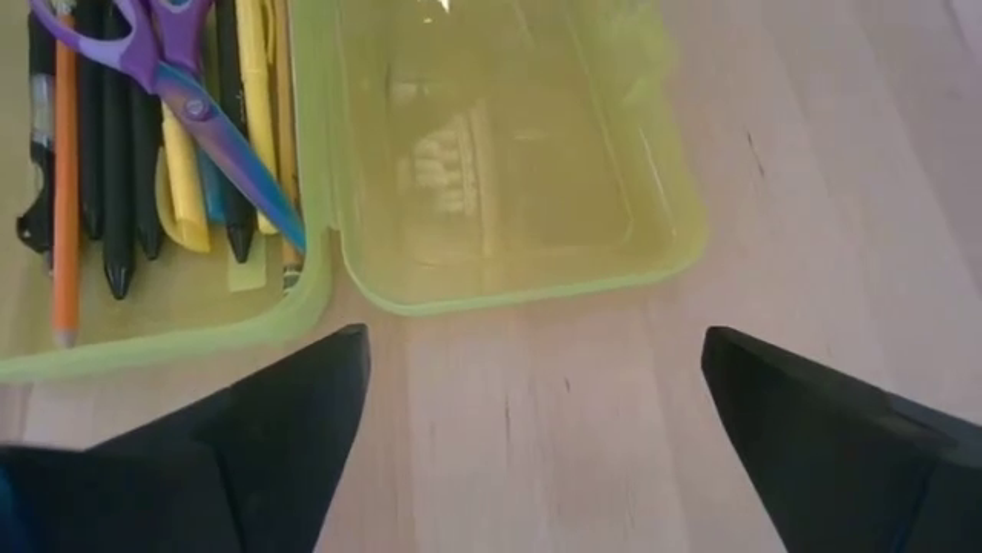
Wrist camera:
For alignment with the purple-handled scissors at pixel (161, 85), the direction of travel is left.
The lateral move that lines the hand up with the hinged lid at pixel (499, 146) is 0.006 metres to the left.
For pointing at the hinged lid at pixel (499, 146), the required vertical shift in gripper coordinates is up.
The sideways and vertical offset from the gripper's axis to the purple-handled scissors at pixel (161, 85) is 0.148 metres to the left and 0.057 metres up.
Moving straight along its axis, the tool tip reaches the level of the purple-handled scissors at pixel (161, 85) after 0.125 metres.
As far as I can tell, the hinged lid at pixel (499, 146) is 0.222 metres from the camera.
